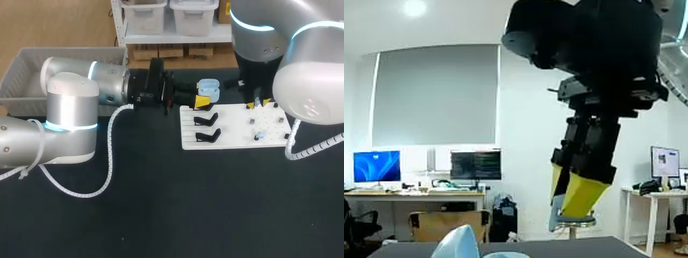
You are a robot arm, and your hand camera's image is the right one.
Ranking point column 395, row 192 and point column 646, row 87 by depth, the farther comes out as point column 395, row 192.
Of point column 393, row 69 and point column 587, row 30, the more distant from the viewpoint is point column 393, row 69.
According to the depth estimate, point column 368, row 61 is 9.4 ft from the camera.
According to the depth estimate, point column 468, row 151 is 8.7 ft from the camera.
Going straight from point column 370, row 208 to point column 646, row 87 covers 9.5 ft.
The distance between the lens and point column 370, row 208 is 7.8 ft.
